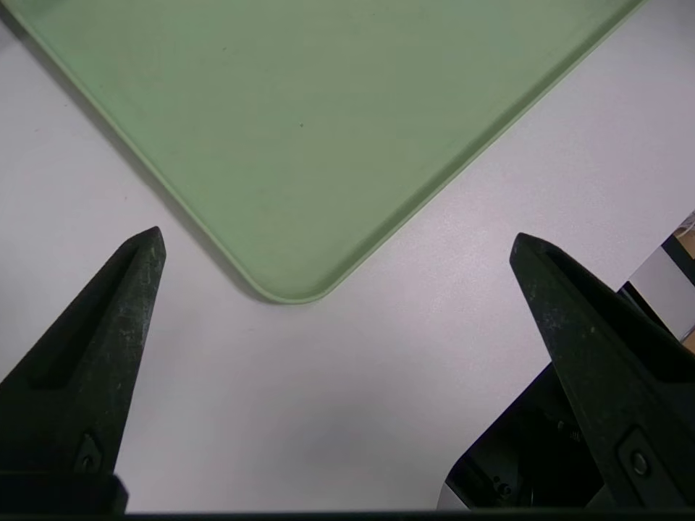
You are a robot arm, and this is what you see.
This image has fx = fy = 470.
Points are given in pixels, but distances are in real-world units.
<question>Straight-line distance, pixel <18, 234> to pixel <388, 92>?</question>
<answer>About 23.7 cm, straight-line.</answer>
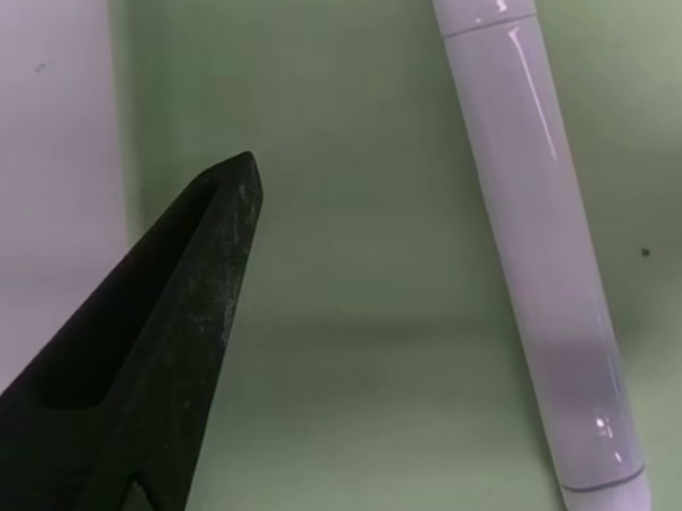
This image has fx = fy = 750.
<question>Straight-line distance, pixel <554, 338> to pixel <344, 316>?</question>
<answer>About 3.9 cm, straight-line.</answer>
